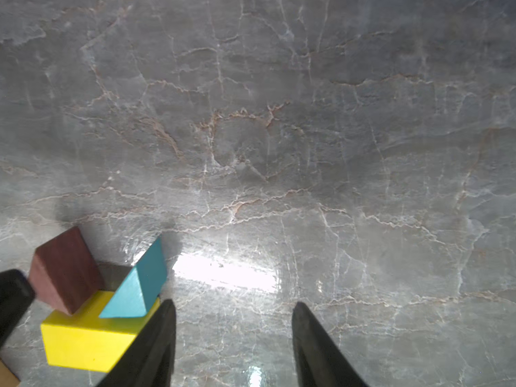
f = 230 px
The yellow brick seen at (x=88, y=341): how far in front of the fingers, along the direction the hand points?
0.017 m
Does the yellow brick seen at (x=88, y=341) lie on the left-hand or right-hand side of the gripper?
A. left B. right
A
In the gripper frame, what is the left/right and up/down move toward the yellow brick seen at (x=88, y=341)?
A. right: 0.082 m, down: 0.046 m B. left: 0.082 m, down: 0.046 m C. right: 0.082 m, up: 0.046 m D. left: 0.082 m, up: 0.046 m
B
